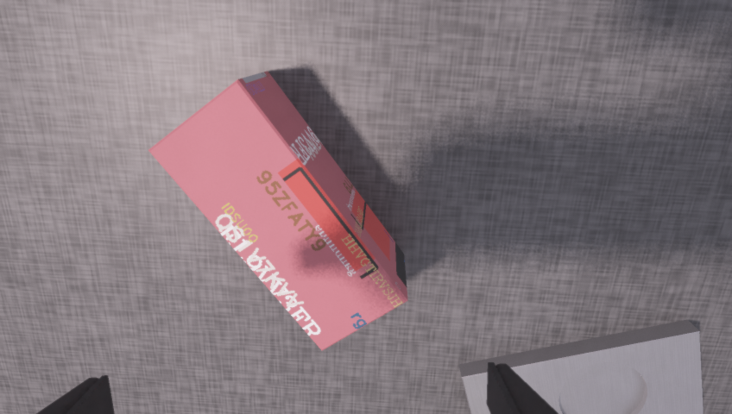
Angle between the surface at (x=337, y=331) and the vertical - 90 degrees
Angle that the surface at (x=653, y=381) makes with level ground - 0 degrees
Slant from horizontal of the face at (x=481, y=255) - 0 degrees
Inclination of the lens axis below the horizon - 70 degrees
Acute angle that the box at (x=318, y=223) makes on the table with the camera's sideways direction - 55 degrees
